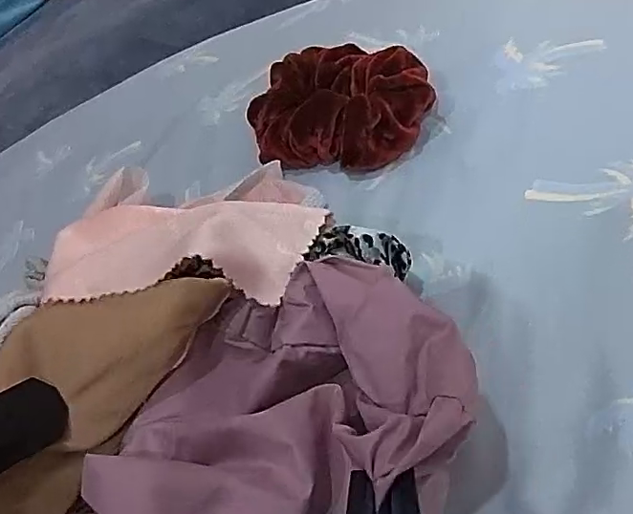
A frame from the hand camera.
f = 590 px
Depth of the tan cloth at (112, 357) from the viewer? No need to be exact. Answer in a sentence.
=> Relative to the camera, the tan cloth at (112, 357) sits at a depth of 151 mm.
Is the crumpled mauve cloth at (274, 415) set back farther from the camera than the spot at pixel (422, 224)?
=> No
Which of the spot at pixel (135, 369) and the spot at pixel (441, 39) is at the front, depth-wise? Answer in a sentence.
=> Of the spot at pixel (441, 39) and the spot at pixel (135, 369), the one nearer the lens is the spot at pixel (135, 369).
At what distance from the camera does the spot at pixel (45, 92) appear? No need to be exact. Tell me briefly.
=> The depth of the spot at pixel (45, 92) is 516 mm.
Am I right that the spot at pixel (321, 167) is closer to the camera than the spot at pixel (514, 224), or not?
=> No
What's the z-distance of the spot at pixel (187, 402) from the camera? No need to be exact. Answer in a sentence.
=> Looking through the camera, the spot at pixel (187, 402) is about 149 mm away.
